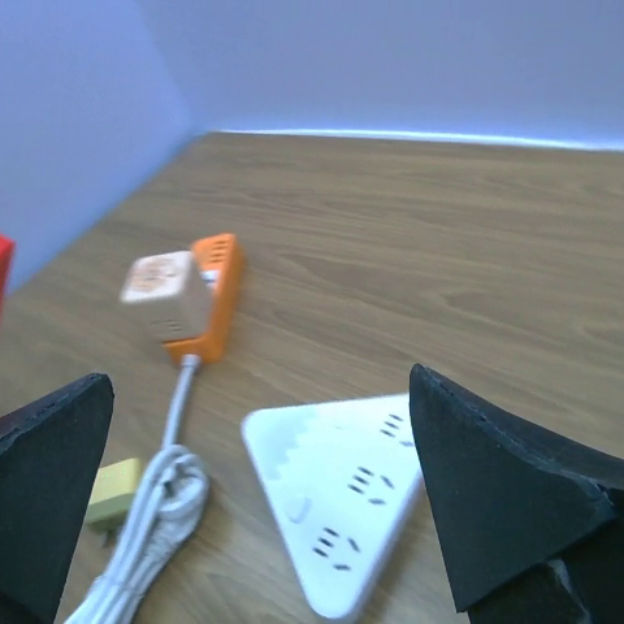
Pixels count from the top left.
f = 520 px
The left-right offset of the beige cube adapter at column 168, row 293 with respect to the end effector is 0.082 m left.
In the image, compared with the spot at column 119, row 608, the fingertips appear higher.
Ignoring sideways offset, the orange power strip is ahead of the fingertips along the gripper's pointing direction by 0.314 m.
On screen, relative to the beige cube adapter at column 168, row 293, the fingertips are lower.
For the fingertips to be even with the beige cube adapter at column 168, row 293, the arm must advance 0.201 m.
